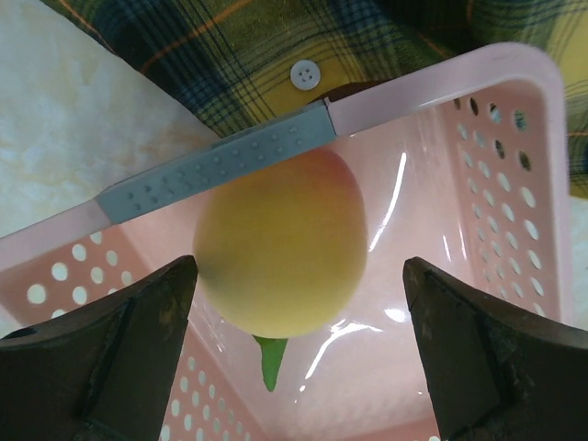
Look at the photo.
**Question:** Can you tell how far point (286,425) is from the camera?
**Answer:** 0.301 m

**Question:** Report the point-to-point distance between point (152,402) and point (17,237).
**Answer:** 0.073 m

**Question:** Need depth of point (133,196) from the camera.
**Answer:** 0.115 m

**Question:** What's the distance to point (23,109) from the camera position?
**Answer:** 0.183 m

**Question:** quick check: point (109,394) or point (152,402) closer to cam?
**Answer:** point (109,394)

